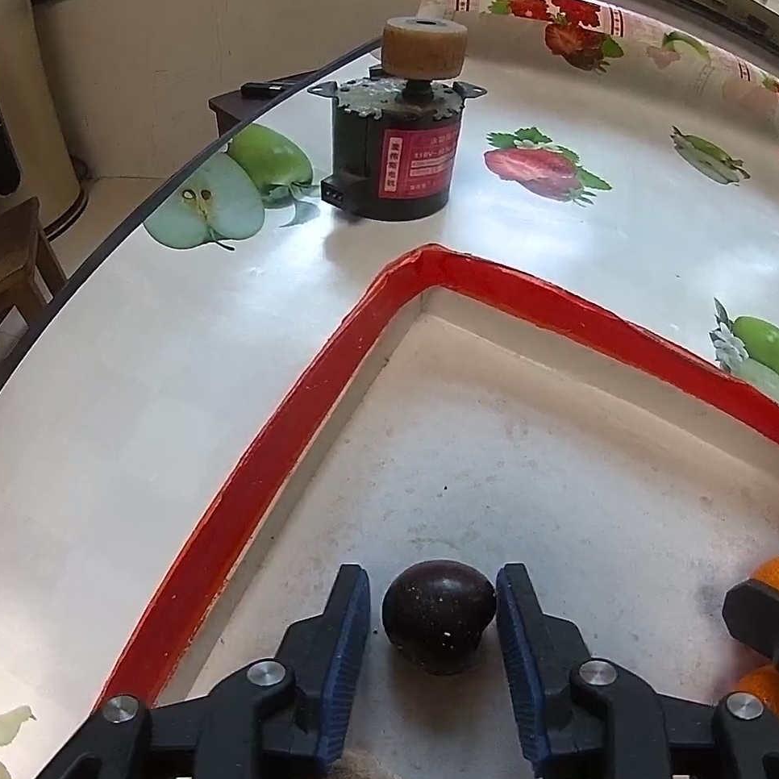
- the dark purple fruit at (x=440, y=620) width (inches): 1
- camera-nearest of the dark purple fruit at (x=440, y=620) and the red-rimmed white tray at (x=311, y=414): dark purple fruit
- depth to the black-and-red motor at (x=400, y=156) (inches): 7
